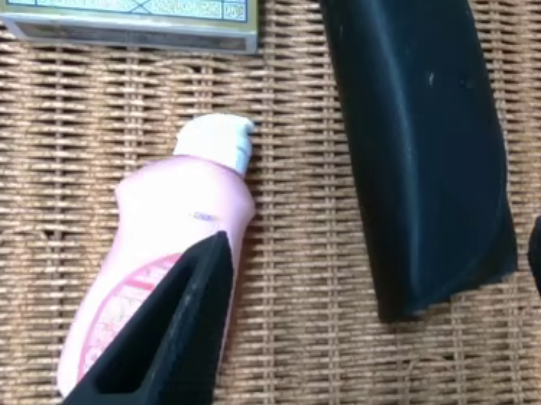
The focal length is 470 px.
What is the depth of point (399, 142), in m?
0.179
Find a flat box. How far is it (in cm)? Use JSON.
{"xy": [126, 20], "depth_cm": 18.5}
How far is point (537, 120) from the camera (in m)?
0.237
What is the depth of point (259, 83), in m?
0.209
